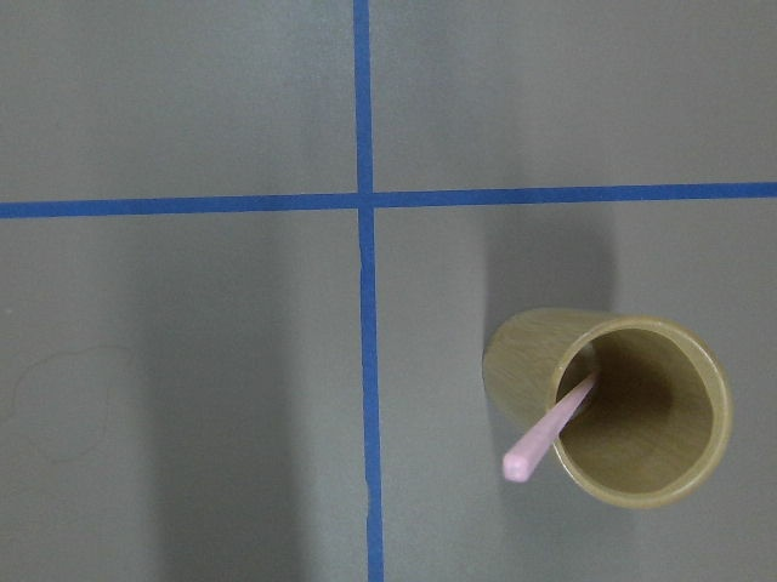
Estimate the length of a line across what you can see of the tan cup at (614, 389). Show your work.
True span ≈ 7.4 cm
Endpoints: (556, 450), (677, 326)
Span in the image = √((677 − 556)² + (450 − 326)²) = 173 px
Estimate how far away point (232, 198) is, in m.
0.36
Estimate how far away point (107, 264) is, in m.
0.36
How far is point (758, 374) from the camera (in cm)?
36.8
